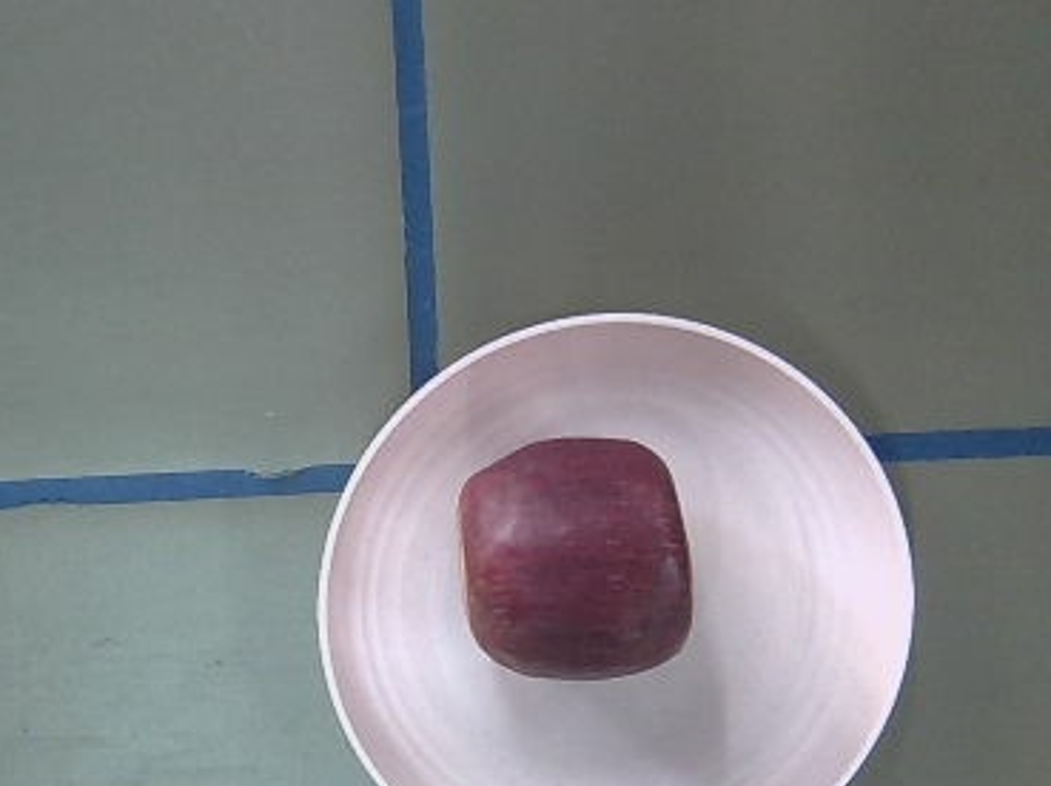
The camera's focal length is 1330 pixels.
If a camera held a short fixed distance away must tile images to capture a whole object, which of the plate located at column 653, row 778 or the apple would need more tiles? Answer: the plate
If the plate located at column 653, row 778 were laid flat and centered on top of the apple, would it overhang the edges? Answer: yes
